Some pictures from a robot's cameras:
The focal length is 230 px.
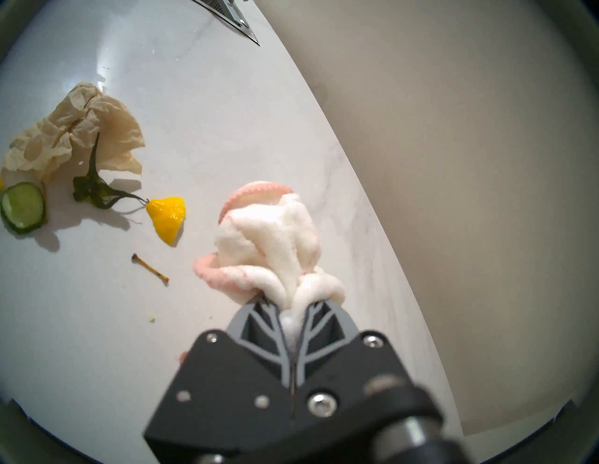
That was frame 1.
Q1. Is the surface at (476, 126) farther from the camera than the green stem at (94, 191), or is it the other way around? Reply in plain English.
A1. the surface at (476, 126)

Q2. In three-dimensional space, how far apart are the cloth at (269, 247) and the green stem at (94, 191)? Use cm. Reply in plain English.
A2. Best guess: 11.8 cm.

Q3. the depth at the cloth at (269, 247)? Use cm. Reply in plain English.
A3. The cloth at (269, 247) sits about 9.7 cm away.

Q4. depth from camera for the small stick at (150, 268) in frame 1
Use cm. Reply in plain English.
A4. It's roughly 13.8 cm from the lens.

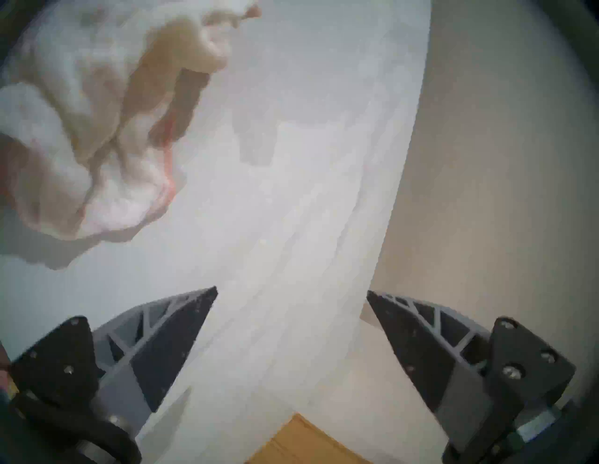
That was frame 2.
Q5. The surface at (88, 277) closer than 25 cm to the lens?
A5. yes

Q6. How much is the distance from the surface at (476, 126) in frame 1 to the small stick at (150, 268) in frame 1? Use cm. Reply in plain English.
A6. Around 92.7 cm.

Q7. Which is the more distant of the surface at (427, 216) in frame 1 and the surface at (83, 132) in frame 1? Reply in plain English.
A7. The surface at (427, 216) in frame 1, I'd say.

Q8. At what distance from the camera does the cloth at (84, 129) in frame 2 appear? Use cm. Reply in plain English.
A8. 8.4 cm, roughly.

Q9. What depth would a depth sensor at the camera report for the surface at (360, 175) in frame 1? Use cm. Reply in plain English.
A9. Roughly 87.7 cm from the viewpoint.

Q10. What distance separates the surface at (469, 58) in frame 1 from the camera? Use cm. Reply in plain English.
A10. Depth: 61.1 cm.

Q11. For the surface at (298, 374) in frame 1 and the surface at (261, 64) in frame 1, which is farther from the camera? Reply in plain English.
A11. the surface at (261, 64) in frame 1

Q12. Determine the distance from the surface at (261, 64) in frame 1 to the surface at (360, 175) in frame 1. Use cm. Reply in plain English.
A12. Approximately 53.4 cm.

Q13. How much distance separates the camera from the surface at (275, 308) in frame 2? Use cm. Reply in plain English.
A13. 34.8 cm.

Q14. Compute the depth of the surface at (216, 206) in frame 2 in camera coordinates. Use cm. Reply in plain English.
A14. Roughly 20.5 cm.

